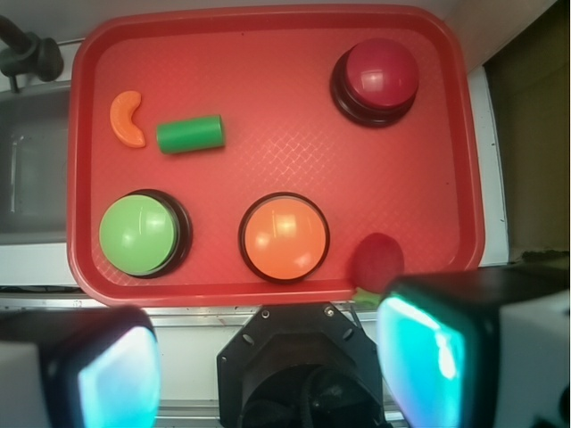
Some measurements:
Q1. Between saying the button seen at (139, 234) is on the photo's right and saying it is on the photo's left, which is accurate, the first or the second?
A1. the second

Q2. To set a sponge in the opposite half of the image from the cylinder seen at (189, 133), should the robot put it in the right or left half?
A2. right

